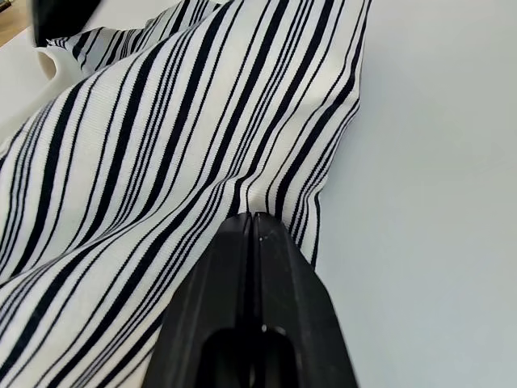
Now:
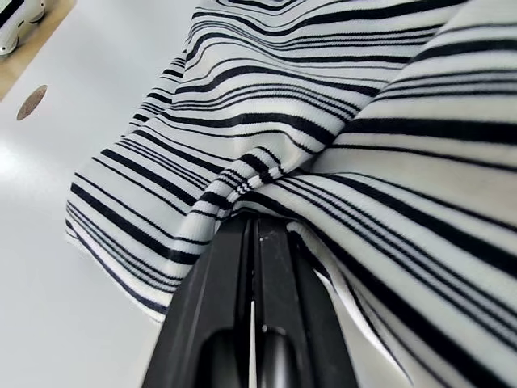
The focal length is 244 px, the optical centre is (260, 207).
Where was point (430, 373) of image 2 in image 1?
out of view
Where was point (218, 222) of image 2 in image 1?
moved
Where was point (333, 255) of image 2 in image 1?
moved
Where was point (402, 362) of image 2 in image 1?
out of view
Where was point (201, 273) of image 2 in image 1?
on the gripper
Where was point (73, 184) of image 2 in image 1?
out of view
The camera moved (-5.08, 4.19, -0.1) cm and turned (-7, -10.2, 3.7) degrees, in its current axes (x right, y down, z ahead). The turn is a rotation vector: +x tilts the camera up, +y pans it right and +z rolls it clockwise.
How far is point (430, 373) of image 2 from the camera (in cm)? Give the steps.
In image 1: out of view, so can't triangulate
Depth by eye ≈ 6.5 cm
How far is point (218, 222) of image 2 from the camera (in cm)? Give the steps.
In image 1: it moved, so can't triangulate
Depth by eye ≈ 8.5 cm
